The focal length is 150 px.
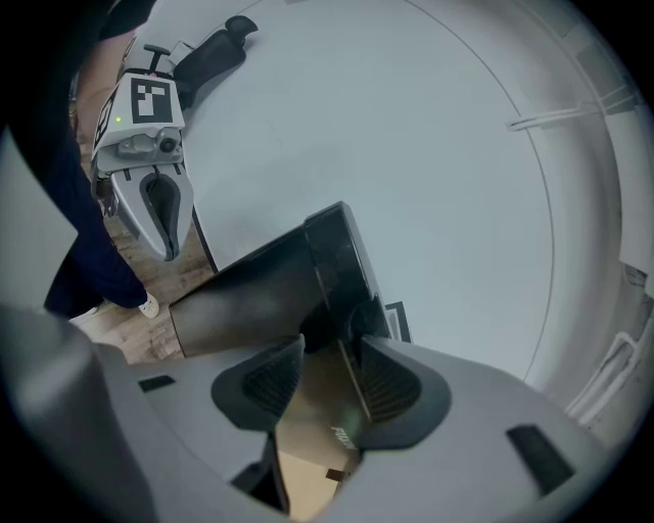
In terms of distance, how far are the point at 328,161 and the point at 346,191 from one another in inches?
6.37

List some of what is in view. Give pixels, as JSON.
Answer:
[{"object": "door", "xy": [257, 297]}]

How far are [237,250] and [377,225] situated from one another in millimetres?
870

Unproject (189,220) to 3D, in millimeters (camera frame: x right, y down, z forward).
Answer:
(-156, -45, 136)

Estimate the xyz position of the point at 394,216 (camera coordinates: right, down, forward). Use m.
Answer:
(0.276, -0.185, 0.602)

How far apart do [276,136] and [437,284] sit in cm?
107.8

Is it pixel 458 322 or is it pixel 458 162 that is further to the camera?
pixel 458 322

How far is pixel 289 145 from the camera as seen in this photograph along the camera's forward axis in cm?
64.5

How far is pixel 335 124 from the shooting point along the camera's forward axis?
1.824 ft

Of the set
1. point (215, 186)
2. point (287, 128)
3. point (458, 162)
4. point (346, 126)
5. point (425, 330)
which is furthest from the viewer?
point (215, 186)

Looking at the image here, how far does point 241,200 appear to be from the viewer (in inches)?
32.13

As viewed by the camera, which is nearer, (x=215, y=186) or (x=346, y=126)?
(x=346, y=126)

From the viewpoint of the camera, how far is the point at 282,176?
0.703 metres

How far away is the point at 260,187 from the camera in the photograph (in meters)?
0.758

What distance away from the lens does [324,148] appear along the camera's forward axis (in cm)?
60.5

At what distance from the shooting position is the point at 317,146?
24.08 inches

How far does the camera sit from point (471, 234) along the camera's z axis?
1.680ft

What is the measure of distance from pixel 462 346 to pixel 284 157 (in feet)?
4.643
